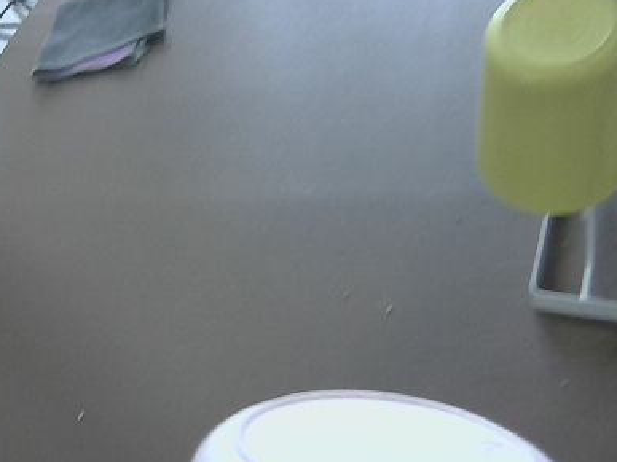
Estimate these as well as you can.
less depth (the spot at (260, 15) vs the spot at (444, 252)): The spot at (444, 252)
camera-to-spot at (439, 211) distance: 47.0 centimeters
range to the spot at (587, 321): 39.5 centimeters
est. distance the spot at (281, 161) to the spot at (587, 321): 24.3 centimeters
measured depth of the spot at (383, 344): 42.3 centimeters
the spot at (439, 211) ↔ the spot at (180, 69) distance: 30.2 centimeters
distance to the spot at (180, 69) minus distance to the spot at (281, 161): 11.4 centimeters
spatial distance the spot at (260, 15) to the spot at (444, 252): 33.2 centimeters
